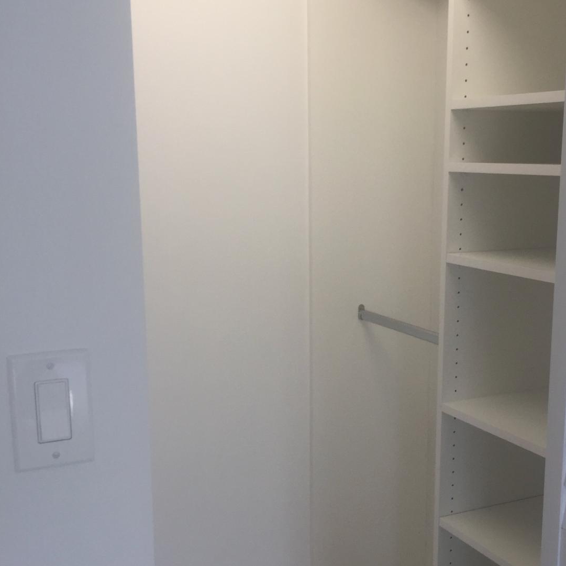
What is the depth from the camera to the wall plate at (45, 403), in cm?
91.2
